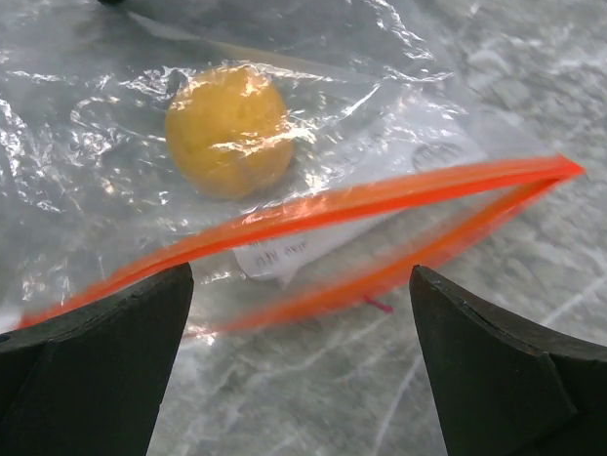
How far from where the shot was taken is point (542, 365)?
6.3 cm

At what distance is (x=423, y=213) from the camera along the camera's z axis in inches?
8.22

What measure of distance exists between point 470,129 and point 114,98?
0.204 m

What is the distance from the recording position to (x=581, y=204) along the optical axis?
0.210 m

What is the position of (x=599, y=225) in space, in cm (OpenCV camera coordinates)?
(16.5, -0.2, 20.8)

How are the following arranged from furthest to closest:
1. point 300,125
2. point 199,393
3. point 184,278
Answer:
point 300,125 → point 199,393 → point 184,278

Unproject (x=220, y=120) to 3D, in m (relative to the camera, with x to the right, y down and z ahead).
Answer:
(-0.038, -0.049, 0.176)

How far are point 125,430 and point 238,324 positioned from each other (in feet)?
0.329

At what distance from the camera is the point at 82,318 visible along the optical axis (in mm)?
93

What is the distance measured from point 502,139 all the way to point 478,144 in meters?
0.014

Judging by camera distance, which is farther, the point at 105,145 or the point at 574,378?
the point at 105,145

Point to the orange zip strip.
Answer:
(383, 199)

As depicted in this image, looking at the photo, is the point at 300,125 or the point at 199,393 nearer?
the point at 199,393

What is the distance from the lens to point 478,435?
8.9cm

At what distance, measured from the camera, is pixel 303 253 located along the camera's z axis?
0.673ft

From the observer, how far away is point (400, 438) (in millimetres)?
191

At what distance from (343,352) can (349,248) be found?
54 mm

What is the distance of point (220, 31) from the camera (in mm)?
225
